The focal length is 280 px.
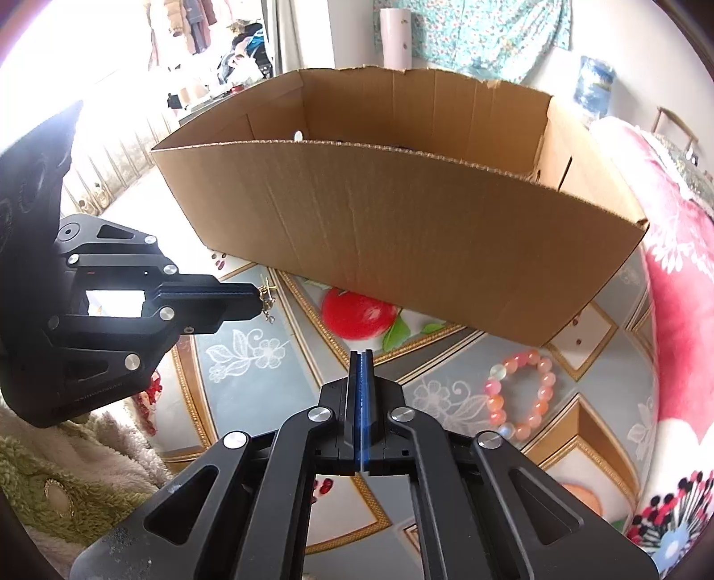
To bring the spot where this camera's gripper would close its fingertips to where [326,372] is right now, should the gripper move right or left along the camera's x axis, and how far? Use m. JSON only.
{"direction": "left", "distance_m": 0.024}

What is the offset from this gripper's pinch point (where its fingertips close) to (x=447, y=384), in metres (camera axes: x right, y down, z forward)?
(0.047, 0.017, 0.020)

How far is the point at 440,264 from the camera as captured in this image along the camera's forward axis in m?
0.129

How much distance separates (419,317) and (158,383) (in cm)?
19.8

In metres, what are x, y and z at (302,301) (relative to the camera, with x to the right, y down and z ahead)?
(-0.043, 0.006, 0.189)

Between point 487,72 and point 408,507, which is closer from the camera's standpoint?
point 408,507

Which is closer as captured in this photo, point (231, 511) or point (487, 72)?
point (231, 511)

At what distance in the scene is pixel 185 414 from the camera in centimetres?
14.2

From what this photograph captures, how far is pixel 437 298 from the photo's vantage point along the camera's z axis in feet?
0.506

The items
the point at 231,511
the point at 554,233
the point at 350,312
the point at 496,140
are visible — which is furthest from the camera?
the point at 496,140

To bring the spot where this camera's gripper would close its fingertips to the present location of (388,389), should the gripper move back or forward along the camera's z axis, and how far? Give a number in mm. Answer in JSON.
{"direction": "back", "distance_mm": 33}

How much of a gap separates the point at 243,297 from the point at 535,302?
146 mm

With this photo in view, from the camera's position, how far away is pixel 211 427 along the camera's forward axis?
0.138 metres

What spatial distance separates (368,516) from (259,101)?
13.97 inches

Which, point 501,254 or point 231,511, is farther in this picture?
point 501,254

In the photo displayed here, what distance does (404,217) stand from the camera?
11.3cm

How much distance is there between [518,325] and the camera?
142 mm

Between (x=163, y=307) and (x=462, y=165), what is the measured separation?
0.131 m

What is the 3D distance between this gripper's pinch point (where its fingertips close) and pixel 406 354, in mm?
41

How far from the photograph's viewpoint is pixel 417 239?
0.121 metres

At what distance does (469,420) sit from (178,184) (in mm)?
249

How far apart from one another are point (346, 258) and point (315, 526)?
15.3 centimetres

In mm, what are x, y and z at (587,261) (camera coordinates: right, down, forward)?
(93, -13, 86)

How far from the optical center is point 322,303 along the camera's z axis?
187 mm

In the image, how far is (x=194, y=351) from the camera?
0.169 meters

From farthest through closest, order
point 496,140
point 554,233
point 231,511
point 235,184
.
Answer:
point 496,140, point 235,184, point 554,233, point 231,511

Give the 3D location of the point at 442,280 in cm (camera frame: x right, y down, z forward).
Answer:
(4.1, -0.7, 13.8)
